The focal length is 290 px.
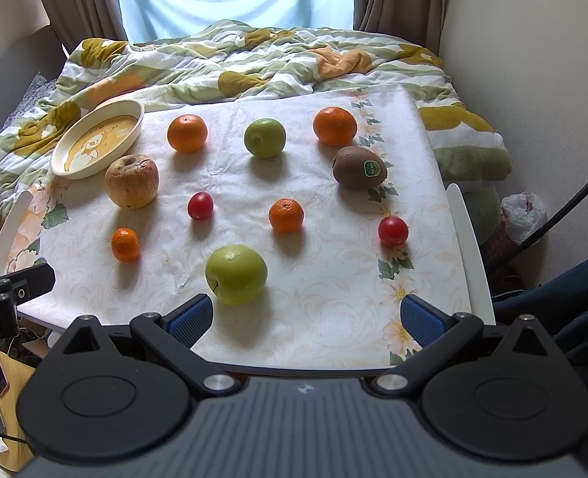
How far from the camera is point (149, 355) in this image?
0.238 ft

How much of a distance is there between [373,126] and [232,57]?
0.87m

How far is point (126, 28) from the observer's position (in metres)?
1.14

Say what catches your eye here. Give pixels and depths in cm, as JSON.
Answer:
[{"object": "kiwi", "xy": [359, 167], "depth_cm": 30.5}, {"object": "plastic bag", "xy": [522, 215], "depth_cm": 60.3}, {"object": "yellow apple", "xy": [132, 181], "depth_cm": 29.0}]

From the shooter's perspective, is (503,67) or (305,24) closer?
(503,67)

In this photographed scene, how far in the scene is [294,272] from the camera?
28.2 cm

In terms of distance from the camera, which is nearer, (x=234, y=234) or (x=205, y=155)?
(x=234, y=234)

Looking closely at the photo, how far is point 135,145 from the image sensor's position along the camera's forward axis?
404 mm

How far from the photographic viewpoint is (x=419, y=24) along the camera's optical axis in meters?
1.06

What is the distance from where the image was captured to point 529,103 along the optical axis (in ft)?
1.86

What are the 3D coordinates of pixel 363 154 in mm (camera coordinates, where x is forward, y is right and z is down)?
(309, 76, -93)

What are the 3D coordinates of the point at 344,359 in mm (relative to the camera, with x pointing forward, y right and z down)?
(227, 41, 100)

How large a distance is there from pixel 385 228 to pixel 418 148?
0.499 ft

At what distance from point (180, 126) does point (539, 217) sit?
32.43 inches

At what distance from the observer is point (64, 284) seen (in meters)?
0.28

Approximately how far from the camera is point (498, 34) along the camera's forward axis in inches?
23.95

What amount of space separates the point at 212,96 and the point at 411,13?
106.9cm

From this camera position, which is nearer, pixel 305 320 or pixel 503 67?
pixel 305 320
